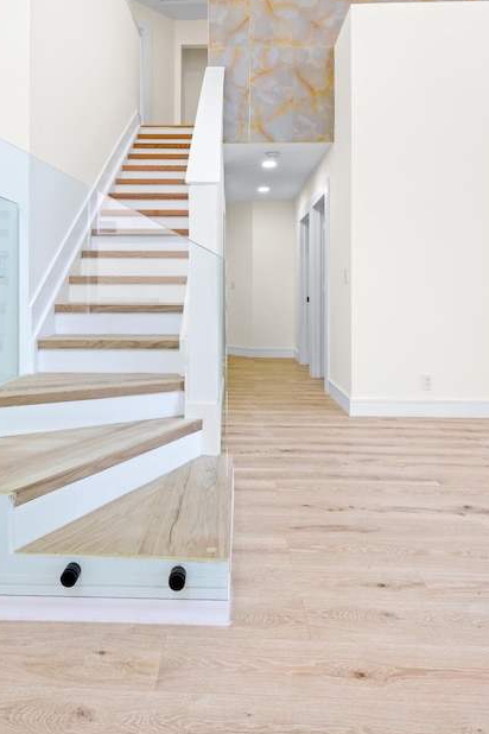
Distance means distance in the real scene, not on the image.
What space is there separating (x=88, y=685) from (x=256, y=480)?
1523 millimetres

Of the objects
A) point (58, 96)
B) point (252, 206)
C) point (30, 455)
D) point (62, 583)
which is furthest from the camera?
point (252, 206)

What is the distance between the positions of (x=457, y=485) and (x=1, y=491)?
2.11 m

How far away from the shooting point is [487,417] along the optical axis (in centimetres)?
434

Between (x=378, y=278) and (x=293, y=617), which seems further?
(x=378, y=278)

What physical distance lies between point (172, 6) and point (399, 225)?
18.8ft

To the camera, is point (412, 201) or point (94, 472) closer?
point (94, 472)

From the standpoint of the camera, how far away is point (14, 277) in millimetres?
2341

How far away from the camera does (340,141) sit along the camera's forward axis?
4608 millimetres

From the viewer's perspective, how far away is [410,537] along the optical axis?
2.31m

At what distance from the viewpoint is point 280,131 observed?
4963mm

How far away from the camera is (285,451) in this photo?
3410mm

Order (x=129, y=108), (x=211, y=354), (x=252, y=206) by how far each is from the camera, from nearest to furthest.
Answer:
1. (x=211, y=354)
2. (x=129, y=108)
3. (x=252, y=206)

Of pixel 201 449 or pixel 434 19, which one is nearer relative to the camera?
pixel 201 449

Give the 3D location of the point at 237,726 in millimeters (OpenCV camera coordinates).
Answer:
(-18, 745, 1337)

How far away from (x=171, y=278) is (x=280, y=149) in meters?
3.21

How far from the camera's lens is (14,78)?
8.83 feet

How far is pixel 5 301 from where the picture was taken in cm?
229

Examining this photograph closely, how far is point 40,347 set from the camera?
8.36ft

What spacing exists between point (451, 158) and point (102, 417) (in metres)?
3.22

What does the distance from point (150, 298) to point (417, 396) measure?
8.18 feet

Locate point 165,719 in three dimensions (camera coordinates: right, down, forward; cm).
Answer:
(-17, 74, 135)

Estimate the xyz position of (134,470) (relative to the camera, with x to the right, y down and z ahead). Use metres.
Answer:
(-0.39, 0.35, 2.08)
